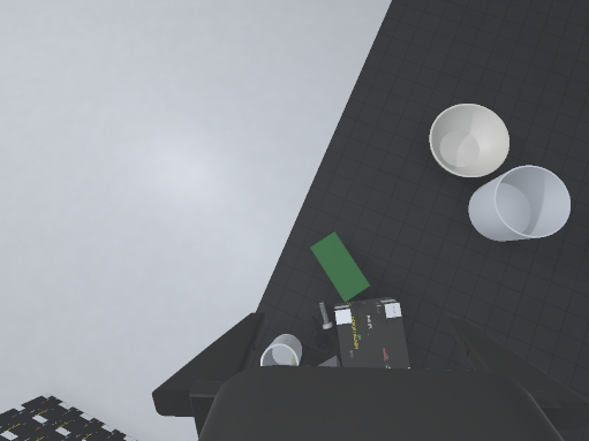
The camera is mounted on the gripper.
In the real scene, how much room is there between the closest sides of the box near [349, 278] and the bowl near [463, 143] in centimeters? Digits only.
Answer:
20.2
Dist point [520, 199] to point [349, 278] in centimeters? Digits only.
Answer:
33.1
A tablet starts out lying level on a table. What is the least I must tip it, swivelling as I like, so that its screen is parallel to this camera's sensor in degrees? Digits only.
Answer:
12
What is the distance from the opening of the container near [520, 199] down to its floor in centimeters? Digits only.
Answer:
7.5
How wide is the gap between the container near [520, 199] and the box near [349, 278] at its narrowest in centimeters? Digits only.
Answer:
20.5
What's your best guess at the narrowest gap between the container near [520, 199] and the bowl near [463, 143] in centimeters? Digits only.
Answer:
1.1
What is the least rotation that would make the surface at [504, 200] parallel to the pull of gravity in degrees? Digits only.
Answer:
90
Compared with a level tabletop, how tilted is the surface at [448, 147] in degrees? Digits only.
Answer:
0
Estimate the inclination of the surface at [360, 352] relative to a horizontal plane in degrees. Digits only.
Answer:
0
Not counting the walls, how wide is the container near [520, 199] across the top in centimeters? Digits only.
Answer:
9.8
